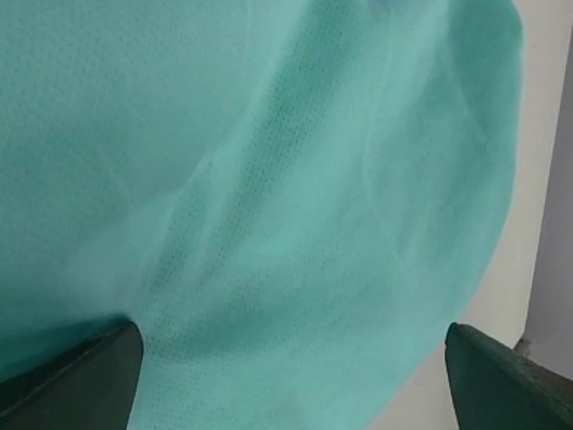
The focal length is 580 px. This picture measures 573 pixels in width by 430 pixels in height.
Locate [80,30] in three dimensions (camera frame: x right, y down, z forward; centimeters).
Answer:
(-4.0, -3.6, 11.6)

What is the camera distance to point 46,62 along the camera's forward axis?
0.11 metres

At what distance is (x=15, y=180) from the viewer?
0.359 feet

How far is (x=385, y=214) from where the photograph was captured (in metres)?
0.23

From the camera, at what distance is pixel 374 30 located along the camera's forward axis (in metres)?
0.20

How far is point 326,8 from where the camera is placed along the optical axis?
0.18 m

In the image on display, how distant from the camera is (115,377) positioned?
12.9 centimetres

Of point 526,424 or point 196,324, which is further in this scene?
point 196,324

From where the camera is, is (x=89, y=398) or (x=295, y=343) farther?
(x=295, y=343)

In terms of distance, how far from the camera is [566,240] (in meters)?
0.69

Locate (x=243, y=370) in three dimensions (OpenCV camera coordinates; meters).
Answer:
(-0.014, 0.050, 0.182)

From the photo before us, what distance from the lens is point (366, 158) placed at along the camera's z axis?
21.4cm

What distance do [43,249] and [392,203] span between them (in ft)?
0.50

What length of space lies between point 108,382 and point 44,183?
4.5 centimetres

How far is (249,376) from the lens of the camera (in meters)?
0.18

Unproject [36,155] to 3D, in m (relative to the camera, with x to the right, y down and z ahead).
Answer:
(-0.048, -0.011, 0.112)

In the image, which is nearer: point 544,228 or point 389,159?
point 389,159

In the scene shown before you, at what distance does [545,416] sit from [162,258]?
0.10 m

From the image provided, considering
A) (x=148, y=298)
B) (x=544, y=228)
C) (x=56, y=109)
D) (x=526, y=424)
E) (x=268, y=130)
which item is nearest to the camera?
(x=526, y=424)

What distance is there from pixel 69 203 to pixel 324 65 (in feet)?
0.31

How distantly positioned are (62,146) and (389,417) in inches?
10.98

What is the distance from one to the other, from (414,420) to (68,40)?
342 mm

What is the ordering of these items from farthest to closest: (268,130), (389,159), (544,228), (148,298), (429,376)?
(544,228) > (429,376) > (389,159) > (268,130) > (148,298)
